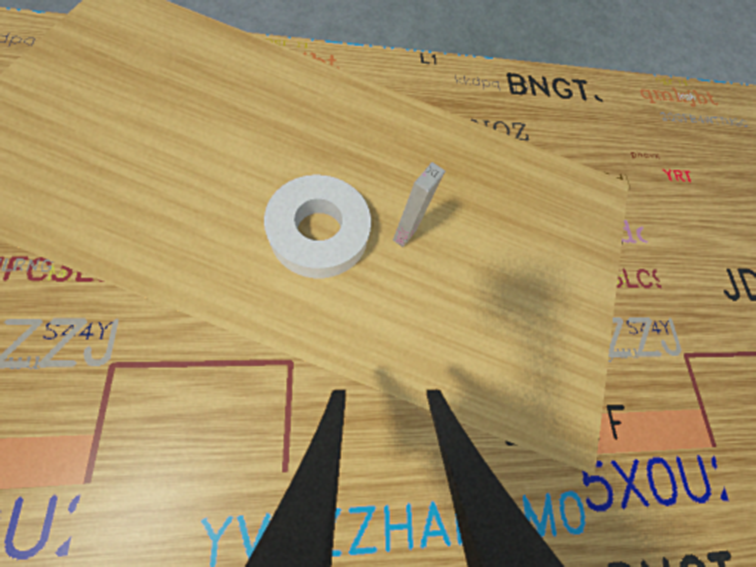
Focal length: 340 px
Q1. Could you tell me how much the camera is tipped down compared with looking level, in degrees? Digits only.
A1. 70

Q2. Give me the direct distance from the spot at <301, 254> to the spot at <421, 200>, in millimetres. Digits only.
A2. 83

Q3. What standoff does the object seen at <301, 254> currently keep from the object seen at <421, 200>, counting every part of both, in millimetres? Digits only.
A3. 18

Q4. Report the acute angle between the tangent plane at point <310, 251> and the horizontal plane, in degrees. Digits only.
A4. 0

